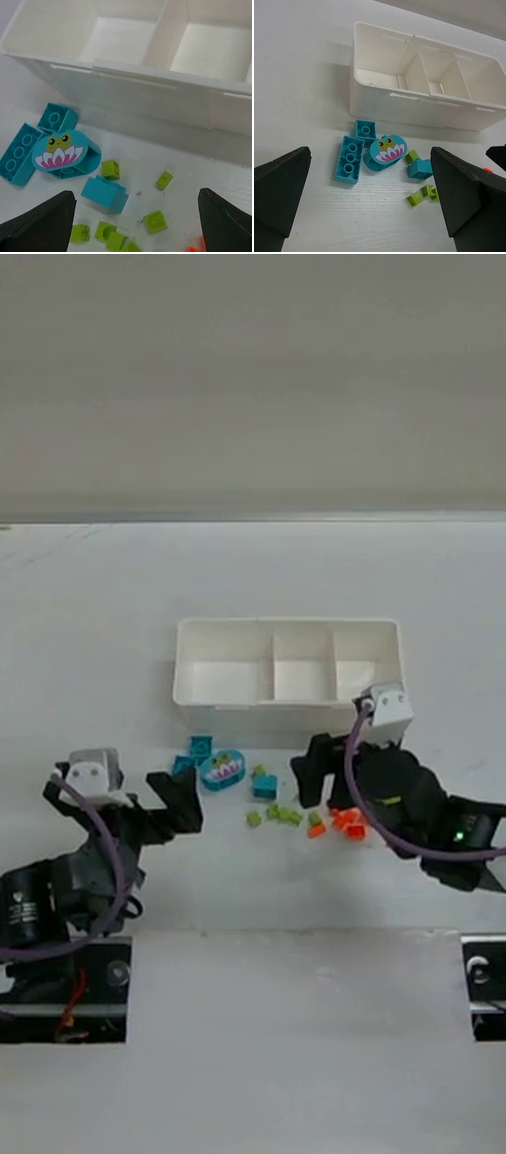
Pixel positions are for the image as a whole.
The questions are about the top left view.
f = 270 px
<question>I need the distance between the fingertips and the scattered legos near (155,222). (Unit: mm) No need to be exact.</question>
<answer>about 98 mm</answer>
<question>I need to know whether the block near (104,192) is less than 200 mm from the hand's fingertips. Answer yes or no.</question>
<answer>yes</answer>
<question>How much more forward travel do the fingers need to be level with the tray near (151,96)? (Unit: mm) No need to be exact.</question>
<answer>about 101 mm</answer>
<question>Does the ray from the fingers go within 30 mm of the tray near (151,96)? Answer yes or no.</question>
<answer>yes</answer>
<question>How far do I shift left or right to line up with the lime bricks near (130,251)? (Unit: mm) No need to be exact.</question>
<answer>8 mm to the left</answer>
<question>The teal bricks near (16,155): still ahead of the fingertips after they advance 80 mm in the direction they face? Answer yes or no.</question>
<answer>yes</answer>
